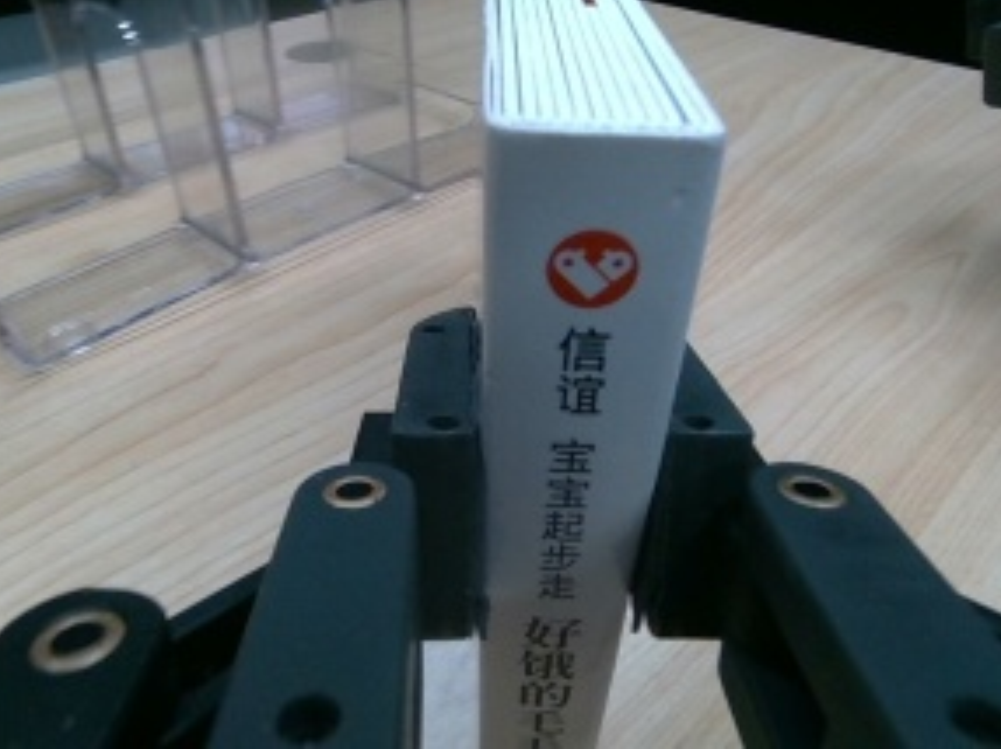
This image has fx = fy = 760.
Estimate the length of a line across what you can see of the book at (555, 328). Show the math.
True span ≈ 1.7 cm
Opposite edges: (484, 328), (684, 330)
Span in the image = sqrt((684 - 484)^2 + (330 - 328)^2) = 200 px
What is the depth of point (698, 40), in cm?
50.7
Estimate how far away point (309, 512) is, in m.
0.07
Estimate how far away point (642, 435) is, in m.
0.07
